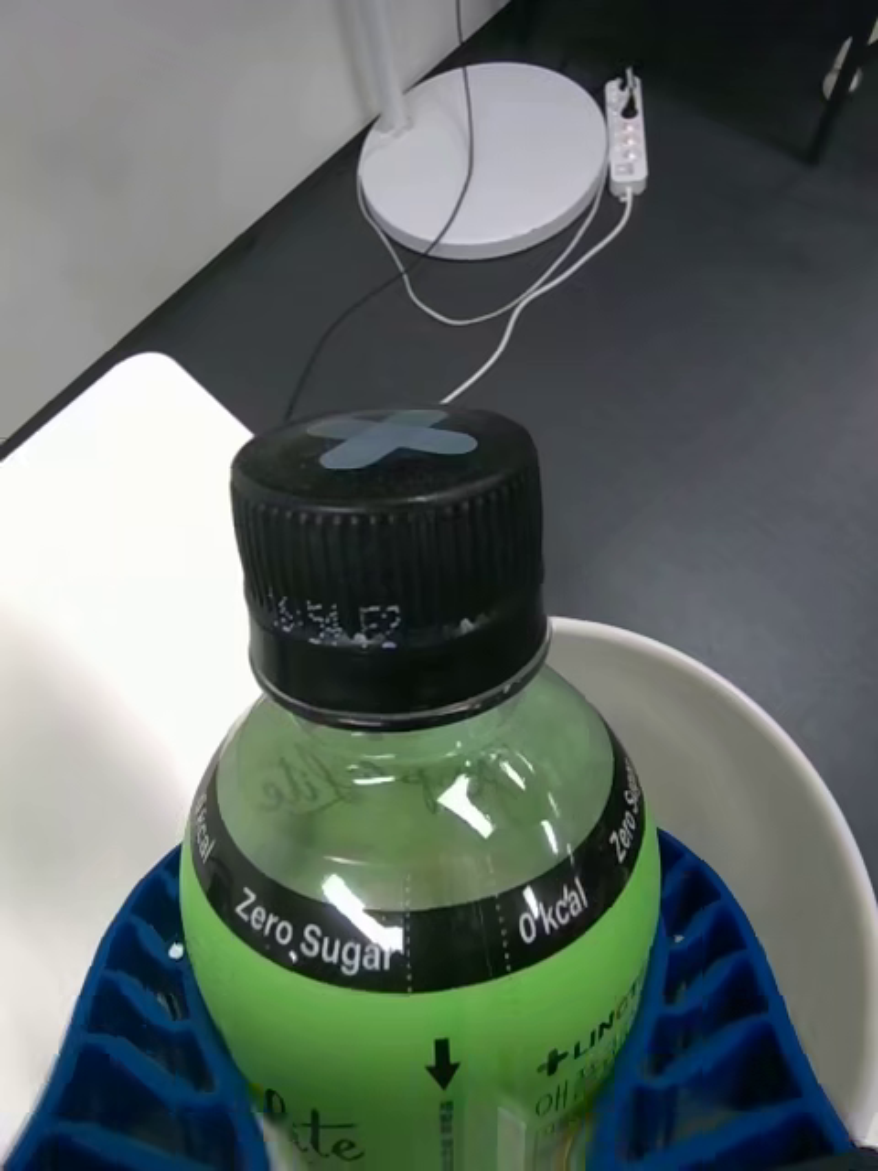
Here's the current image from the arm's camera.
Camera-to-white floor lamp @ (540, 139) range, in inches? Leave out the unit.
64.1
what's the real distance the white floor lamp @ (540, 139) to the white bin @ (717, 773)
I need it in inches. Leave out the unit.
68.5
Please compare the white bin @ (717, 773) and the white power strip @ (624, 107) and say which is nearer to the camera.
white bin
